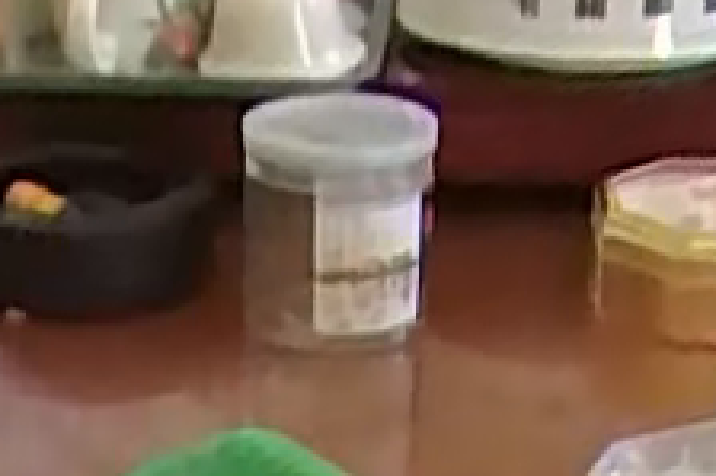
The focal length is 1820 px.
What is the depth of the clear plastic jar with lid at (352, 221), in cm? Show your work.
Edges: (339, 91), (339, 347)
Physical span ≈ 12.0 cm
Span in the image = 347 - 91 = 256 px
Depth = focal length × physical span / span in the image = 1820 × 12.0 / 256 = 85.3 cm
